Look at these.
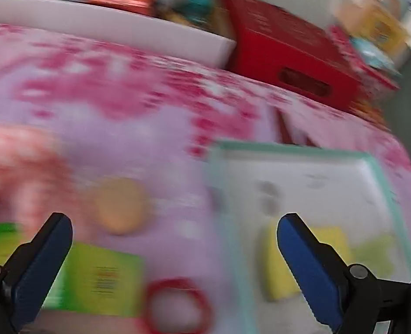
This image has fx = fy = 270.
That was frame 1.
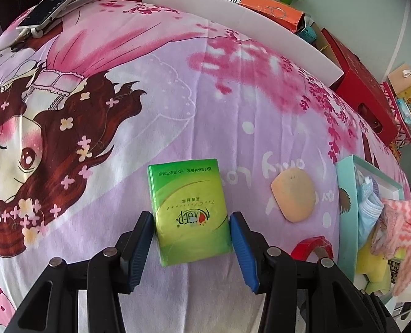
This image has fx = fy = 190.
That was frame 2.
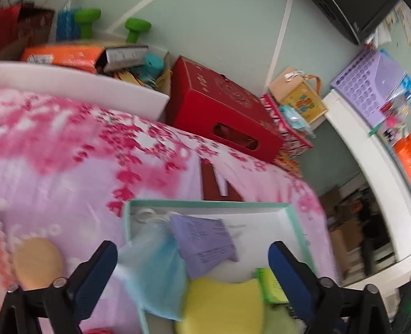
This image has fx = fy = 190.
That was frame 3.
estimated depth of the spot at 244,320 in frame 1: 19 centimeters
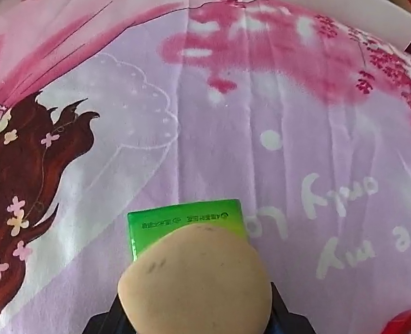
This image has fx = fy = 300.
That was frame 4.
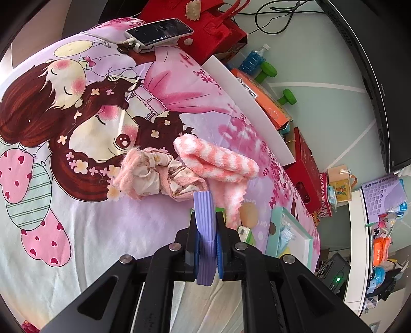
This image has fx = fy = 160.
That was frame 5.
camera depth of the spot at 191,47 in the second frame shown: 19 centimeters
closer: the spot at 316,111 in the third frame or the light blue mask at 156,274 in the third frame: the light blue mask at 156,274 in the third frame
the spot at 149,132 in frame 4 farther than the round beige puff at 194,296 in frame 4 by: 8 centimeters
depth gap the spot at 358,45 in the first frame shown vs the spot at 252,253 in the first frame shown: 33 centimeters
